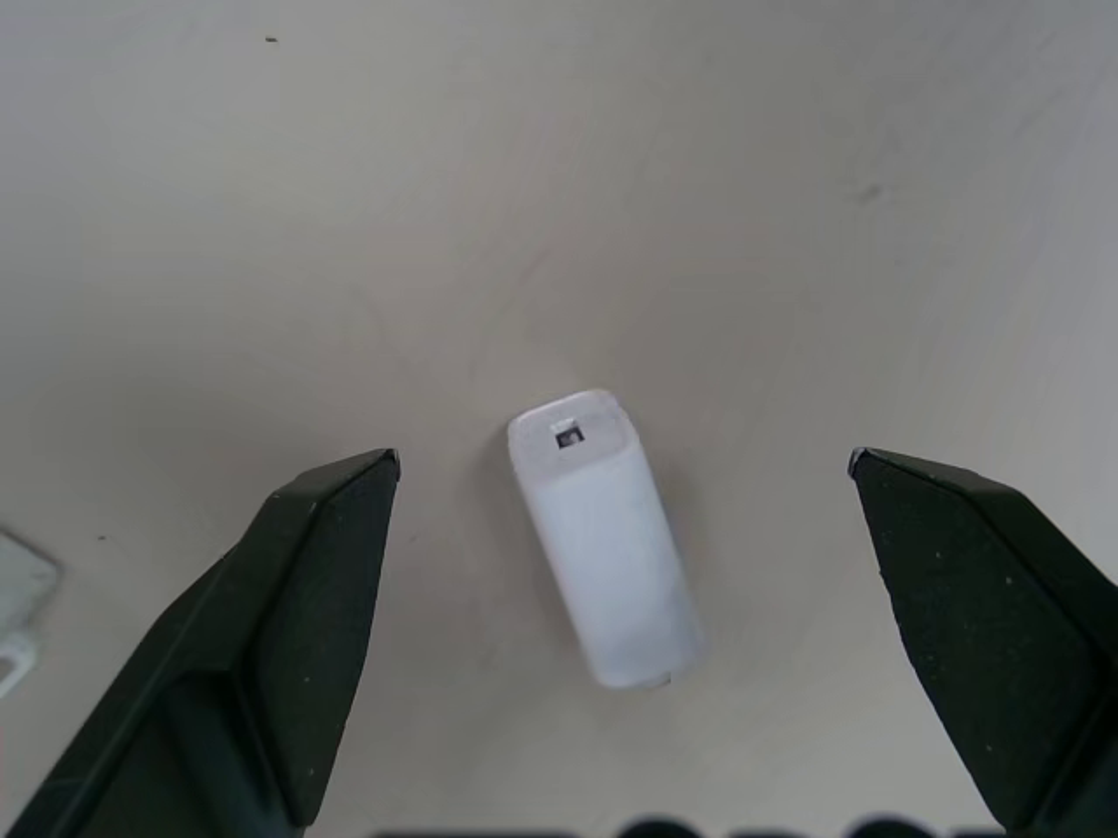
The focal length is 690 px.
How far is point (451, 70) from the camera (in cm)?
11.5
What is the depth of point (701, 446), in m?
0.14
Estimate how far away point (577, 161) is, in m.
0.12
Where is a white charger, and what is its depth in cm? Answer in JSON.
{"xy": [605, 533], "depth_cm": 11.7}
